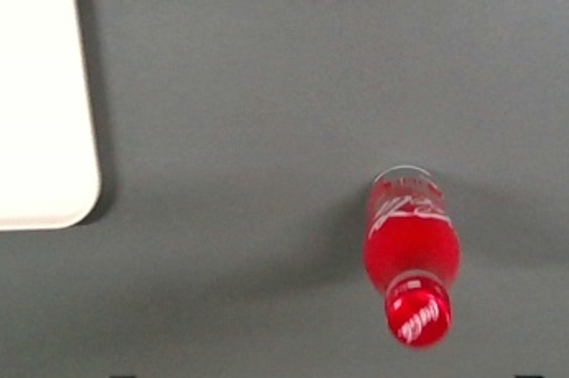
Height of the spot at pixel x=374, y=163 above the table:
0.000m
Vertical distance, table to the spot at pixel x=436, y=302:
0.173m
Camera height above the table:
0.415m
